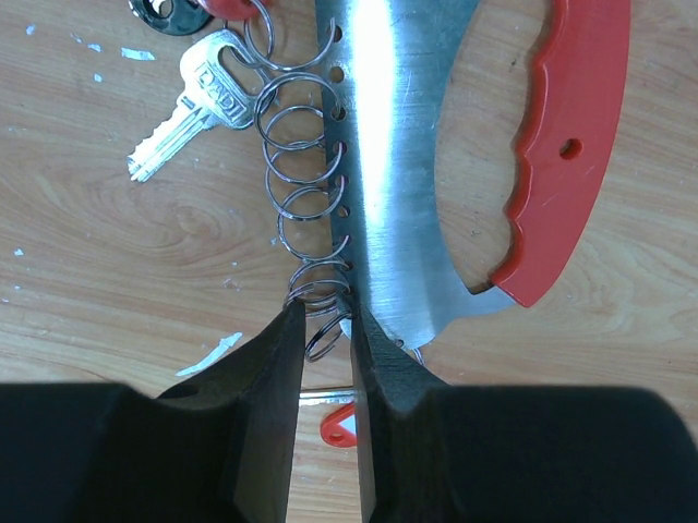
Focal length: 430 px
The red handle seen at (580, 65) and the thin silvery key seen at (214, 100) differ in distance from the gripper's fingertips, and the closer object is the thin silvery key.
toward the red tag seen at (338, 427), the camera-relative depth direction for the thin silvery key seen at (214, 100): farther
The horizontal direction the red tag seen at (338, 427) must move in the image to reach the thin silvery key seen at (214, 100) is left.
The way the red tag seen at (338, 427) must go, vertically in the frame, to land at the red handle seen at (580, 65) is up.
